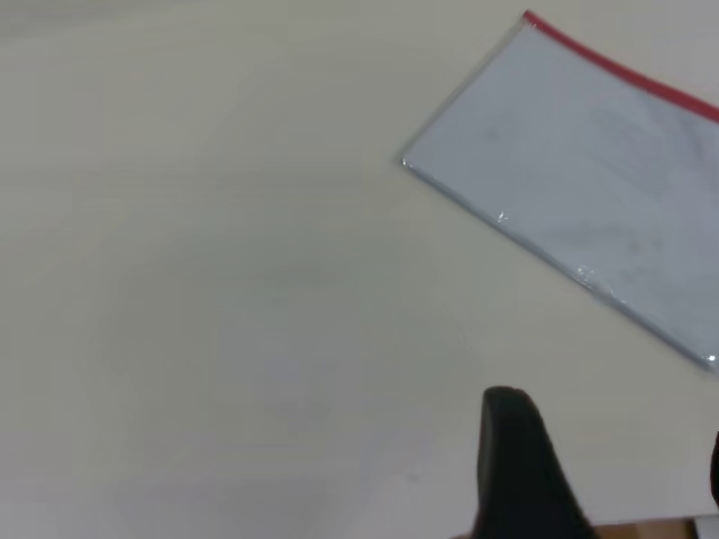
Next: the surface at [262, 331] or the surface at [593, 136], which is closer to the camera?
the surface at [262, 331]

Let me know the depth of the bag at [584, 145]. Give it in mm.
627 mm

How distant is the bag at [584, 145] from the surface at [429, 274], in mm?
198 mm

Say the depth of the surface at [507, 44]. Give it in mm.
674 mm

